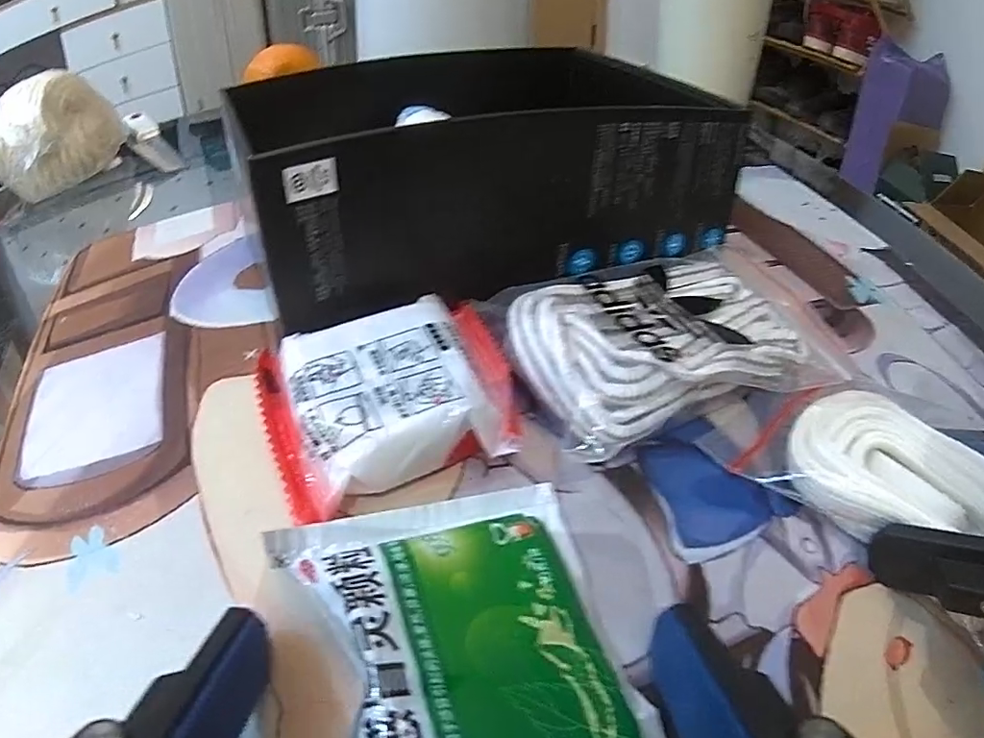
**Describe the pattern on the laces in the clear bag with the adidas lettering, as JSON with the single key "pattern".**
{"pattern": "striped"}

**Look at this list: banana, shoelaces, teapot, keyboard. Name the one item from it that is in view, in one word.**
Shoelaces

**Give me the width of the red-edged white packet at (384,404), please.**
~0.065 m

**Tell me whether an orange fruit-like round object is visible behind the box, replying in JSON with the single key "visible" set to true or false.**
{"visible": true}

